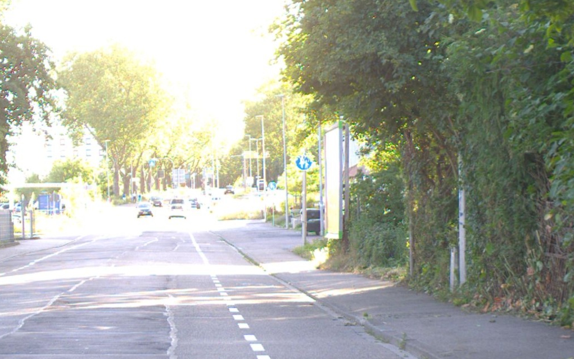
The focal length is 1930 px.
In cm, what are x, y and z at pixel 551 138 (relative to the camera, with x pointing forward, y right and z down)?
(2269, 309, -47)

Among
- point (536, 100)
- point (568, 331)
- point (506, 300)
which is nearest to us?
point (568, 331)

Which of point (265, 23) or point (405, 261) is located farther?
point (405, 261)

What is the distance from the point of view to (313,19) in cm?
2996

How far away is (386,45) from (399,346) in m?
7.22

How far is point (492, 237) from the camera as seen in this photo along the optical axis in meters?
26.4

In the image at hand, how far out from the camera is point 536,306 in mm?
23068

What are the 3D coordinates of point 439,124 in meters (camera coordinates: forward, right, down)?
(29.62, 2.33, -0.83)

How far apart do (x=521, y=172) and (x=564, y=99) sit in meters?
1.79

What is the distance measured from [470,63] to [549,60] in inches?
84.2

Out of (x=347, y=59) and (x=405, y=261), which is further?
(x=405, y=261)

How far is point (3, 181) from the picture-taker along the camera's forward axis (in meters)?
75.0

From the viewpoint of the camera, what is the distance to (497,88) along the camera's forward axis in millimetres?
23901

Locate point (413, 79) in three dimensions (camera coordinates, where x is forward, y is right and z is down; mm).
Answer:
(27327, 1781, -1405)

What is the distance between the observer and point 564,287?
72.1ft

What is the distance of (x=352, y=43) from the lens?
28.0 metres

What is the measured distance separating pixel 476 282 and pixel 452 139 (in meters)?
4.91

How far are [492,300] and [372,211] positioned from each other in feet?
65.3

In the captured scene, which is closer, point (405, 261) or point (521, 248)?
point (521, 248)

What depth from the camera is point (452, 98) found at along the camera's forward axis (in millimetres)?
27321

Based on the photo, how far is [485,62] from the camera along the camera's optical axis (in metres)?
23.7

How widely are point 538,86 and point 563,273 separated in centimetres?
217

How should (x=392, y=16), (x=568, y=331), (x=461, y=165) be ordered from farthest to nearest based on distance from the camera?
1. (x=461, y=165)
2. (x=392, y=16)
3. (x=568, y=331)
